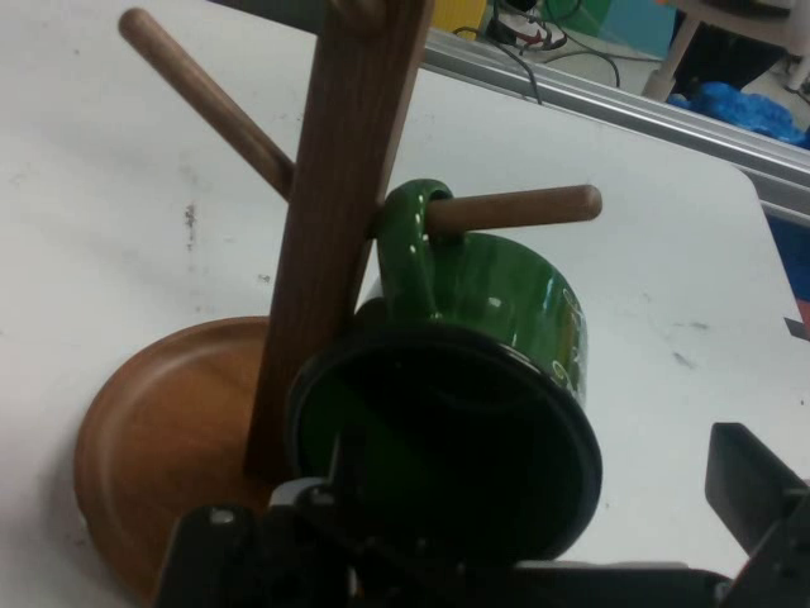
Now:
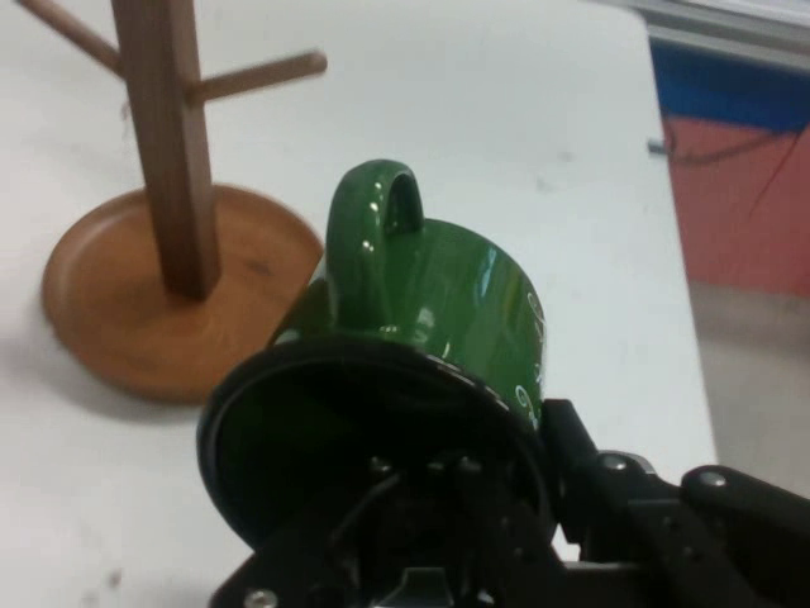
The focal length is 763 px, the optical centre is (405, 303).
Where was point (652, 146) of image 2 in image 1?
[792, 328]
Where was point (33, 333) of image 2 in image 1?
[51, 516]
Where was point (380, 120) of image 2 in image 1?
hidden
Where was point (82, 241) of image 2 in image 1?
[136, 388]
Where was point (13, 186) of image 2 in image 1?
[42, 299]
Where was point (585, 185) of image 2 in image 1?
[728, 366]
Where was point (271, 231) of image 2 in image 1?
hidden
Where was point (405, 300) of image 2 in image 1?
moved
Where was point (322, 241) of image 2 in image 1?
hidden
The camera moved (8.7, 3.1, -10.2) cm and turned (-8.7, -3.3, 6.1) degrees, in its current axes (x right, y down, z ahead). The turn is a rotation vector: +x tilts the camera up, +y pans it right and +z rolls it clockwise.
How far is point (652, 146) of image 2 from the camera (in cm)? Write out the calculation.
Match in image 1: (792, 328)
Lens distortion: small
With the camera's turn undone = (792, 328) rotated by (8.7, 3.3, -6.1) degrees = (848, 165)
Parallax in x = 848 - 652 = 196 px
Pixels from centre = 848 - 405 = 443 px
Depth = (focal length × move right - pixels from centre × move ahead) / parallax = (763 × 8.7 - 443 × (-10.2)) / 196 = (6638.1 - (-4518.6)) / 196 = 11156.7 / 196 = 56.9 cm
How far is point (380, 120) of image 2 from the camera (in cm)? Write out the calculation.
Match in image 1: hidden, so can't triangulate
Depth ≈ 55.9 cm
